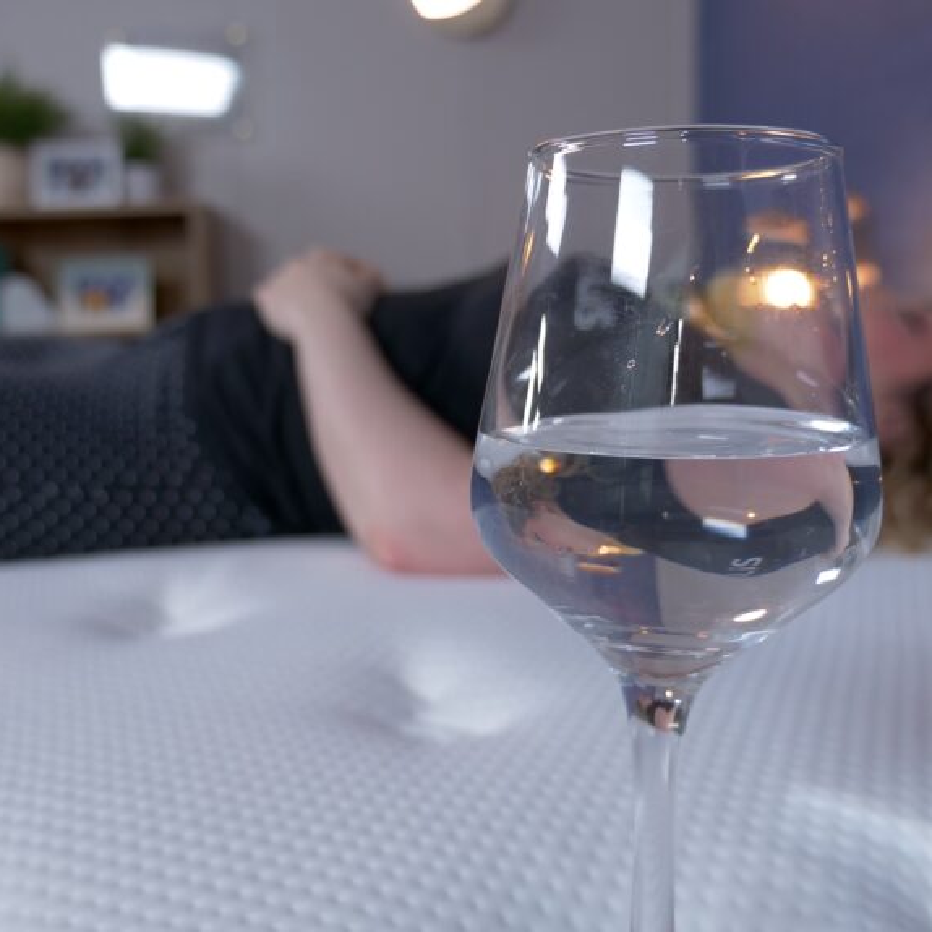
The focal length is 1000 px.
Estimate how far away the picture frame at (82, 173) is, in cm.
275.8
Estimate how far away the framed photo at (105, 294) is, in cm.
281.1
